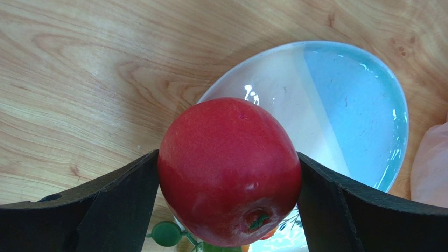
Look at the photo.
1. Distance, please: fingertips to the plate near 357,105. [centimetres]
About 11.7 cm
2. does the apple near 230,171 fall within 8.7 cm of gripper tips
Yes
